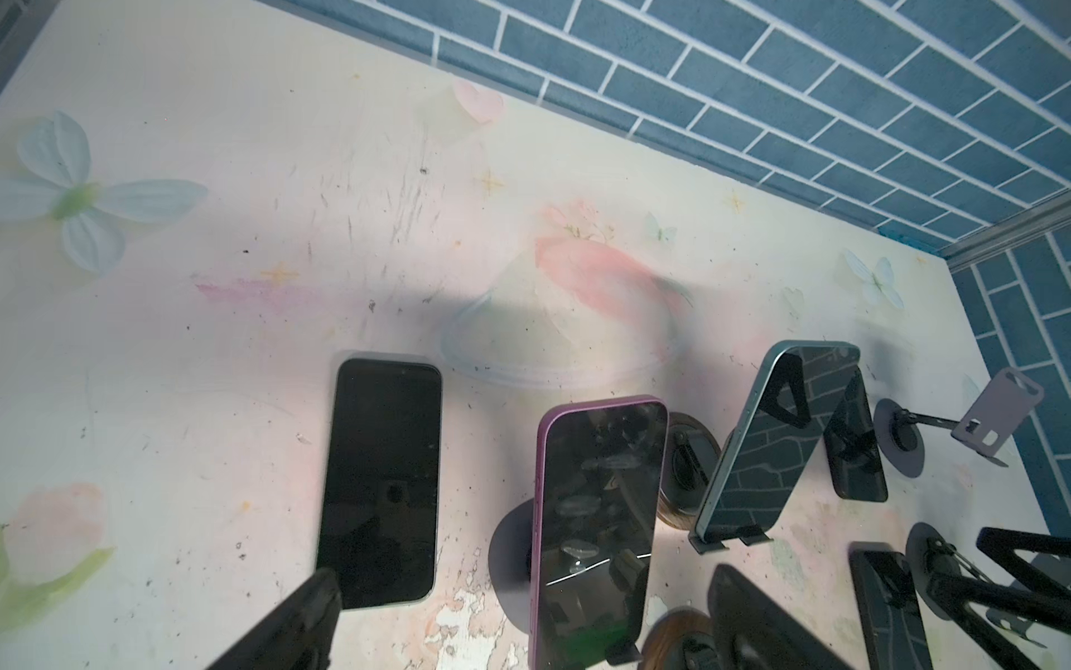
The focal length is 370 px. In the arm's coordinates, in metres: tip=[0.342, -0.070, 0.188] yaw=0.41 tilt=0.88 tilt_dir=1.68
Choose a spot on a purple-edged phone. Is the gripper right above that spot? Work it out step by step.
Purple-edged phone: pixel (600, 448)
Spot straight below the gripper: (427, 544)
Offset right in the picture ≈ 0.062 m
Offset up in the picture ≈ 0.043 m
Picture right, in the arm's axes = (cos(yaw), sin(yaw)) = (cos(0.41), sin(0.41)) = (0.917, 0.399)
Picture up, in the arm's axes = (-sin(yaw), cos(yaw)) = (-0.399, 0.917)
Move = offset right * picture right + offset up * picture up = 0.062 * (0.917, 0.399) + 0.043 * (-0.399, 0.917) = (0.040, 0.064) m
Goal = tip + move = (0.342, -0.070) + (0.040, 0.064) = (0.382, -0.006) m
Distance to move = sqrt(0.040^2 + 0.064^2) = 0.075 m
Lined up (within 0.02 m)? 0.075 >= 0.02, so no
